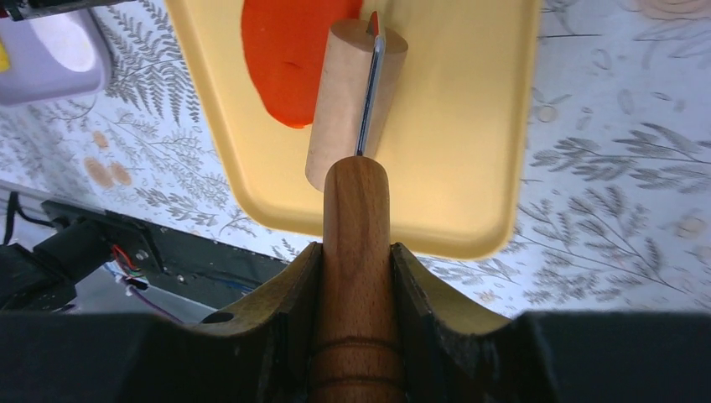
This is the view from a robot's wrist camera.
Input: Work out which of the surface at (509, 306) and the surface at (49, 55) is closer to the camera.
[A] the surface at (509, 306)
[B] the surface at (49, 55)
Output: [A]
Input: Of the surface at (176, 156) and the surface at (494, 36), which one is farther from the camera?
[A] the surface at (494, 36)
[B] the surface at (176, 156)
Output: [B]
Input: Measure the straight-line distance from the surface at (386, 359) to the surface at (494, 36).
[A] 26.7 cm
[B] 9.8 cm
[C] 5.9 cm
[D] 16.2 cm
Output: [D]
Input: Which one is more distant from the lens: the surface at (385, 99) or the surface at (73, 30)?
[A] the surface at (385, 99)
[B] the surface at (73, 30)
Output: [B]
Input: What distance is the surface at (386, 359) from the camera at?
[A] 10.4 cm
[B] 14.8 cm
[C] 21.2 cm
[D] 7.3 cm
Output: [A]
